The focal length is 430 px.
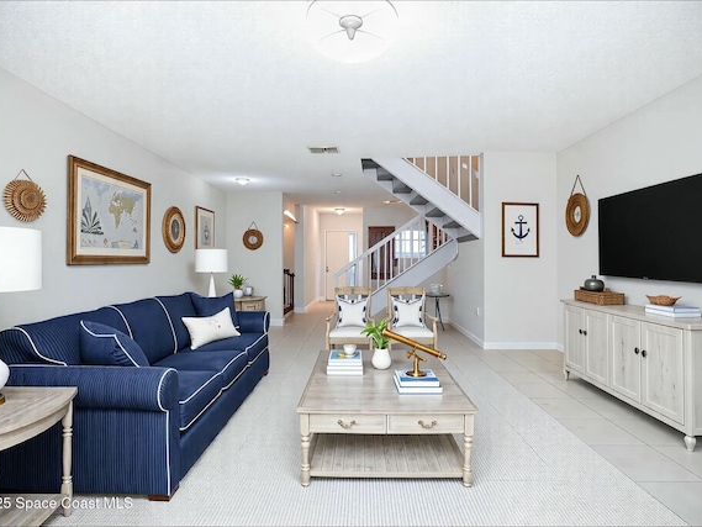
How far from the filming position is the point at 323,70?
301cm

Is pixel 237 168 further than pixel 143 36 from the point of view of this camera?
Yes

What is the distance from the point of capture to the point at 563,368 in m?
4.40

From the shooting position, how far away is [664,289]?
347 cm

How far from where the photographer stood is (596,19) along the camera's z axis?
7.65ft

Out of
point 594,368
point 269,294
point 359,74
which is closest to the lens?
point 359,74

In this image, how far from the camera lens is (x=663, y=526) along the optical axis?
1892mm

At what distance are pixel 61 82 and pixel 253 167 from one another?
116 inches

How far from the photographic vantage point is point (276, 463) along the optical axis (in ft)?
8.36

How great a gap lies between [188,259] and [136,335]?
287cm

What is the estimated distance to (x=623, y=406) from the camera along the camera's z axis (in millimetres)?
3446

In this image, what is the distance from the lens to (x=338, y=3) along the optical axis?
1935 mm

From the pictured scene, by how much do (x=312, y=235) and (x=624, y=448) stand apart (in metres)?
9.38

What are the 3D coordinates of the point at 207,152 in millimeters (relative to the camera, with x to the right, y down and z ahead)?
(-1712, -1329, 5149)

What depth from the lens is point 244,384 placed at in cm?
360

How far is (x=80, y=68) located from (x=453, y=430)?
3.30 meters

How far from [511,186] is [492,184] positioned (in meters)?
0.25

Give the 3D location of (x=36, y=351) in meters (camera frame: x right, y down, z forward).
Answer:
(-1.73, 0.48, 2.39)

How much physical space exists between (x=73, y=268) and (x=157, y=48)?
6.60 feet

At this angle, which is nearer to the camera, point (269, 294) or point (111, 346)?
point (111, 346)

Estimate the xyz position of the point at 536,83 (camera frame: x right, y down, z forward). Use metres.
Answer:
(1.39, -1.35, 3.18)

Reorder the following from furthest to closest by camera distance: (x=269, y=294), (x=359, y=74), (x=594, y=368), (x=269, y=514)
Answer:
(x=269, y=294) → (x=594, y=368) → (x=359, y=74) → (x=269, y=514)

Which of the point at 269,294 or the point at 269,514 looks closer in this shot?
the point at 269,514
